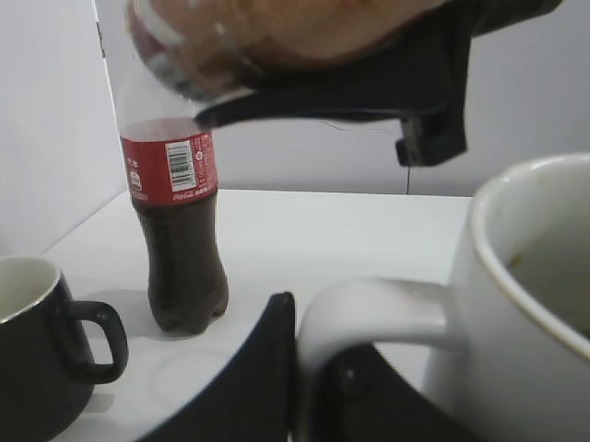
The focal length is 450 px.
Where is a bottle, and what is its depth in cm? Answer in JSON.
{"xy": [169, 156], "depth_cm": 29.2}
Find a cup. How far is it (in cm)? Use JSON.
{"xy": [504, 329], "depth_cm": 6.7}
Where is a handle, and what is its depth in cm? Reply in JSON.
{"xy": [95, 312], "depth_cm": 26.2}
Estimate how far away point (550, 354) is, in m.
0.061
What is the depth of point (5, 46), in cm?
42.1
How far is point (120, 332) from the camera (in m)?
0.269
